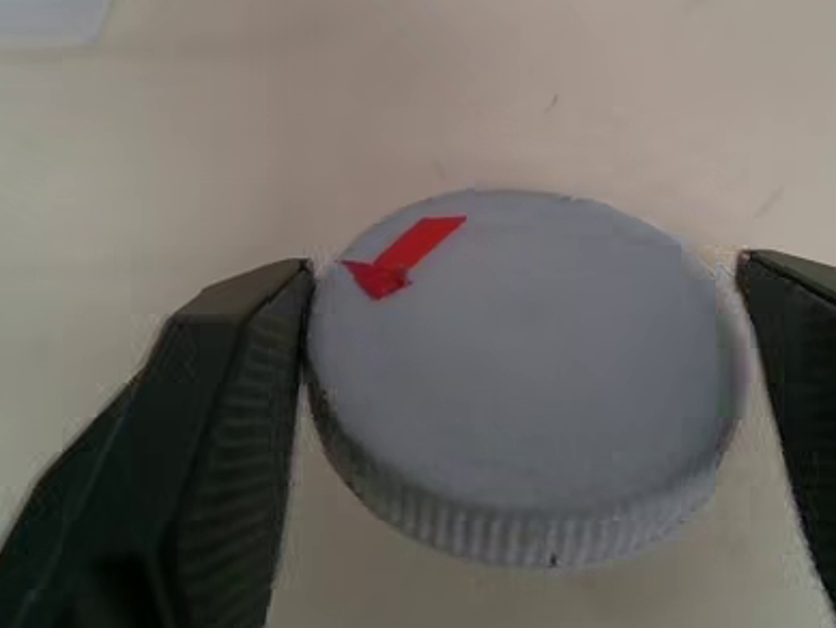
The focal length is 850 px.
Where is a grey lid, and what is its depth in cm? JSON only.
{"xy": [529, 405], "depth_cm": 8.4}
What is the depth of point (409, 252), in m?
0.100
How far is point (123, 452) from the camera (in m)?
0.063
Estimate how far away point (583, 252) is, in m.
0.101
